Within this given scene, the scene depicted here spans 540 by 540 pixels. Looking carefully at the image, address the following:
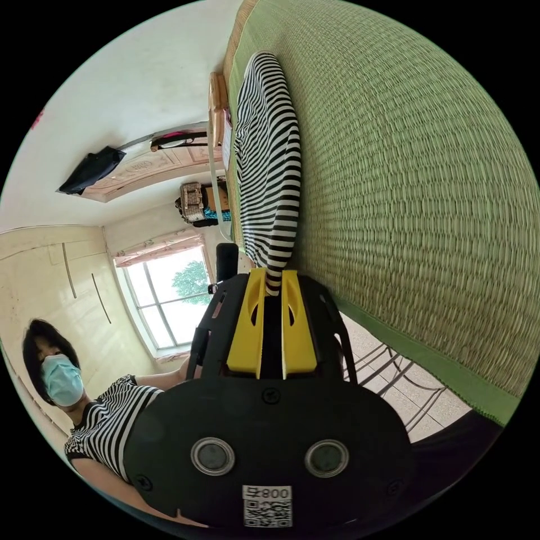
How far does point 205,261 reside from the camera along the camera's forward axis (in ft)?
10.833

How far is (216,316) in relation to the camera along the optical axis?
7.9 cm

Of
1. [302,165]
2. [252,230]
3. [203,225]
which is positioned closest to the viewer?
[302,165]

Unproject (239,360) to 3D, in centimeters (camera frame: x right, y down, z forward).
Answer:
(-1.5, 3.7, 6.1)

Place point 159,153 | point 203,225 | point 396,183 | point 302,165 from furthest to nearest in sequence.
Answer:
point 203,225
point 159,153
point 302,165
point 396,183

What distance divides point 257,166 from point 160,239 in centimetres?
345.0

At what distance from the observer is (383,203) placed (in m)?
0.078

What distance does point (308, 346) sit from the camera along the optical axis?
6.8 centimetres

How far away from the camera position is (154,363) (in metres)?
3.418

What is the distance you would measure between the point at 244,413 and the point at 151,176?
2.787m

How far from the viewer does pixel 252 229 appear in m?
0.384

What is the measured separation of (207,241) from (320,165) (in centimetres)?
341.9

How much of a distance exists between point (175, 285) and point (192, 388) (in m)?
4.063

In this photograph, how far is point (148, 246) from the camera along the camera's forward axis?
2696 millimetres

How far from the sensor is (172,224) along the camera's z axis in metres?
2.802

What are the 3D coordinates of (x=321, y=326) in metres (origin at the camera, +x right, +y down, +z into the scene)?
(0.024, 0.027, 0.076)

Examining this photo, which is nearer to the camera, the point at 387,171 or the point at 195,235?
the point at 387,171

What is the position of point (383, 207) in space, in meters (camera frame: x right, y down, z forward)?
(0.068, -0.041, 0.078)

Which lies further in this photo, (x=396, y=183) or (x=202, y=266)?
(x=202, y=266)

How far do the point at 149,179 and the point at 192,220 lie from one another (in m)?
1.079

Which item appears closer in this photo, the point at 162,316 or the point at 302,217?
the point at 302,217

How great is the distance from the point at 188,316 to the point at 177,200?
2.831 meters

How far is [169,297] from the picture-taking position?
3.408 m
